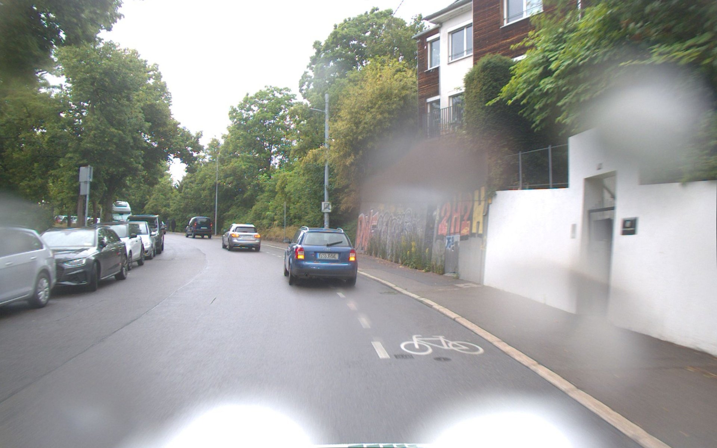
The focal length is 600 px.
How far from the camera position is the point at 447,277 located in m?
17.4

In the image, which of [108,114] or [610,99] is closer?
[610,99]

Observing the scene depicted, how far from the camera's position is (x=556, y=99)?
1225 centimetres

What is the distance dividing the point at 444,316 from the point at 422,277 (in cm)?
739

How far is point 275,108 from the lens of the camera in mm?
58098

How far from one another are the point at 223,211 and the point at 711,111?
6792 centimetres

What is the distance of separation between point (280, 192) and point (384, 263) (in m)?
26.2

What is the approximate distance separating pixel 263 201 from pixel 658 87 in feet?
150

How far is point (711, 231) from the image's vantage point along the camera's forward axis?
7.33m

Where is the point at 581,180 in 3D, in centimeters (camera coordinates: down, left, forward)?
(-69, -386, 1073)

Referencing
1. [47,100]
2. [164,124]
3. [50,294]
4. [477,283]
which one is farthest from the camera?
[164,124]

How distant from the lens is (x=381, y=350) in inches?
290

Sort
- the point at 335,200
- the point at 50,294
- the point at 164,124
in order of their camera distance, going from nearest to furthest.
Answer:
the point at 50,294 → the point at 164,124 → the point at 335,200

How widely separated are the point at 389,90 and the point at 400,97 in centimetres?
101

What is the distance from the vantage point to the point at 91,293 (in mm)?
13232

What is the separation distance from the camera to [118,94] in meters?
27.6

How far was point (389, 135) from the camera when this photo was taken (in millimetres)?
29907

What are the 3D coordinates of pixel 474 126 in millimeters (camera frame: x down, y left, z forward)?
(-2414, -2954, 16234)

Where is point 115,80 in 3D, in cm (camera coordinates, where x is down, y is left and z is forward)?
(-579, 1080, 2614)

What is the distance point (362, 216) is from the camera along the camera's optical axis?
101 feet

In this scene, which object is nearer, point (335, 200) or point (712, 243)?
point (712, 243)

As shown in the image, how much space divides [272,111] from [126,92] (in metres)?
33.2

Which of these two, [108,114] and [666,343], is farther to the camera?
[108,114]
